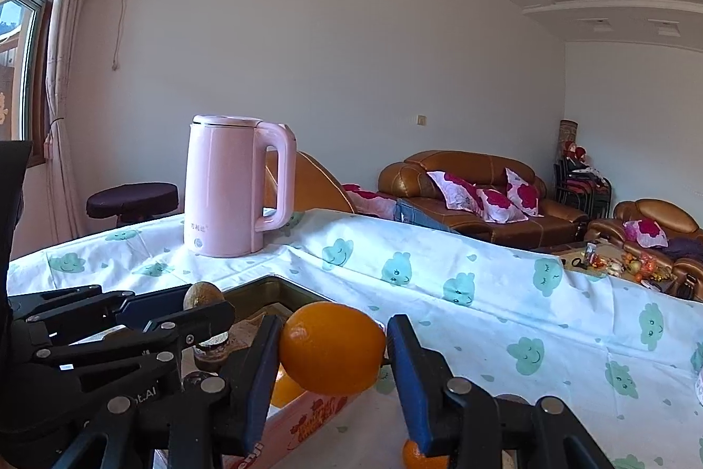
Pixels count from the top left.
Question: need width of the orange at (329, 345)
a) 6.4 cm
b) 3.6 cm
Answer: b) 3.6 cm

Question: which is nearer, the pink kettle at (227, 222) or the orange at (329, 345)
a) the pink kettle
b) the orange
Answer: b) the orange

